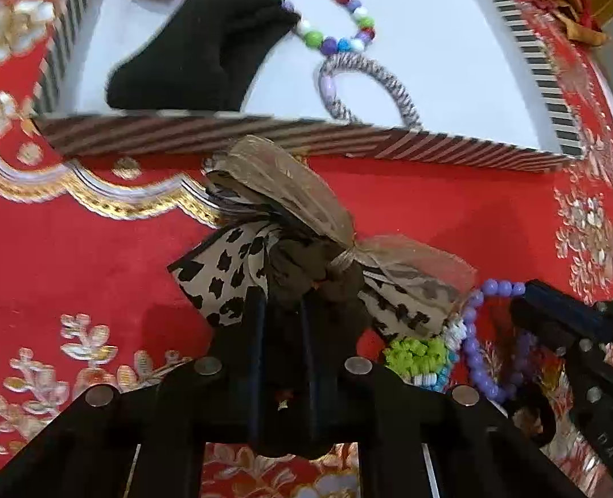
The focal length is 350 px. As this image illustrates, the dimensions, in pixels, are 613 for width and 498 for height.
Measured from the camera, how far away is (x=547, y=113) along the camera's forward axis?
0.219 meters

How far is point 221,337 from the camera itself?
9.5 cm

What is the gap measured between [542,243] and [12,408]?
0.328 m

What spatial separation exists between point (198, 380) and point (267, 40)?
0.527ft

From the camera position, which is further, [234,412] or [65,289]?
[65,289]

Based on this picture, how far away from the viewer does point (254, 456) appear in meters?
0.133

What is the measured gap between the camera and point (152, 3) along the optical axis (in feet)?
0.493

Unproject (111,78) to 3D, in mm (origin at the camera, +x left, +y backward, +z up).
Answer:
(73, -105, 63)

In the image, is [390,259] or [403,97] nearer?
[390,259]

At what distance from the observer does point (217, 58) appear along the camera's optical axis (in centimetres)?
11.9

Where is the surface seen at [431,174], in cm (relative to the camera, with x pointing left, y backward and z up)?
(-7.1, -18.7, 4.1)

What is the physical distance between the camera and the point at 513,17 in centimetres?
22.5

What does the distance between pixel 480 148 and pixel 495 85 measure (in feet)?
0.378

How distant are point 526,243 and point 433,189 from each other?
8.8 centimetres

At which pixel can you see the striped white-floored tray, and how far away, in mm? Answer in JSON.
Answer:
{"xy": [340, 140], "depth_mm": 146}

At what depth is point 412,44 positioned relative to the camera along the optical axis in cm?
20.4

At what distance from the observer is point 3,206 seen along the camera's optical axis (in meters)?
0.114

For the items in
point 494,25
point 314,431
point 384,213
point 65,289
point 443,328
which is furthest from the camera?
point 494,25
